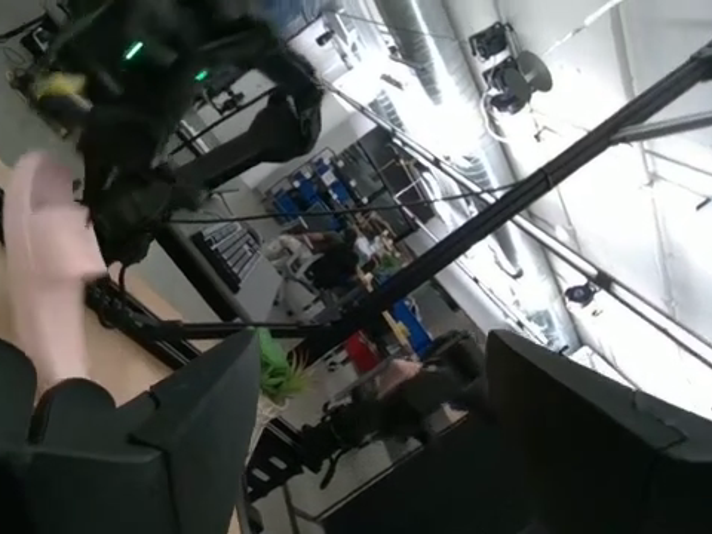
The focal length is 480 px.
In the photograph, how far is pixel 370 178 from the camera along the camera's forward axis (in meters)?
5.050

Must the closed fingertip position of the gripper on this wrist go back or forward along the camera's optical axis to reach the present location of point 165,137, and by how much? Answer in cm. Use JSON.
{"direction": "forward", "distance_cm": 33.9}

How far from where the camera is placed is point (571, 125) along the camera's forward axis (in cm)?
375.3

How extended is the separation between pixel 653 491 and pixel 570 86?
13.019ft

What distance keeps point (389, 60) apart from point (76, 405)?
16.801 feet

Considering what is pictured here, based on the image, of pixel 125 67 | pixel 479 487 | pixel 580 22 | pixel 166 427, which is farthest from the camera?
pixel 580 22

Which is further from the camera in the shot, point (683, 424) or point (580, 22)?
point (580, 22)

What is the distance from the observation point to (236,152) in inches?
25.59

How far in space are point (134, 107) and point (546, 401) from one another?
45.2 centimetres

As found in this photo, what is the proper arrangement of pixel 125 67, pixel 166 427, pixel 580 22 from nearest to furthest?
pixel 166 427
pixel 125 67
pixel 580 22

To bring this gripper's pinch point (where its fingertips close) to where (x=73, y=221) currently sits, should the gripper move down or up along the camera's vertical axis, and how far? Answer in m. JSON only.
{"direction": "up", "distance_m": 0.067}

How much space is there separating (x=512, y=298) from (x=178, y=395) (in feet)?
17.513

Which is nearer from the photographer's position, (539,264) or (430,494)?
(430,494)

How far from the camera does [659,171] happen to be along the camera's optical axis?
127.80 inches

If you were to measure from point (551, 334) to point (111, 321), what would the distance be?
5112 millimetres

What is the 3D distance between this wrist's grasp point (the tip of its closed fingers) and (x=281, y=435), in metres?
0.868

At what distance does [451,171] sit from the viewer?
497.2 cm

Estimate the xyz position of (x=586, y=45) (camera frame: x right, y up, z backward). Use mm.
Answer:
(1489, 1435, -3151)

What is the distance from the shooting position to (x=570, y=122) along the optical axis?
374.6 centimetres

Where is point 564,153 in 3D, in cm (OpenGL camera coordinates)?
(34.8, 19.0, -81.6)

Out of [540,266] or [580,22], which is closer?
[580,22]

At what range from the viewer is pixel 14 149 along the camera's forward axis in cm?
238.8

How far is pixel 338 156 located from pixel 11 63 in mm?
2890

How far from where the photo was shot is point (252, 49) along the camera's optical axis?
1.482 feet

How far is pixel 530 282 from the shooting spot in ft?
16.676

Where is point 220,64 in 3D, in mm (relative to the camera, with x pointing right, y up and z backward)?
(-127, 189, -444)

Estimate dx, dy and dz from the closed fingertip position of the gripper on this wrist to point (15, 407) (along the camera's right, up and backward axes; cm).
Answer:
(-26.2, -8.5, -23.8)
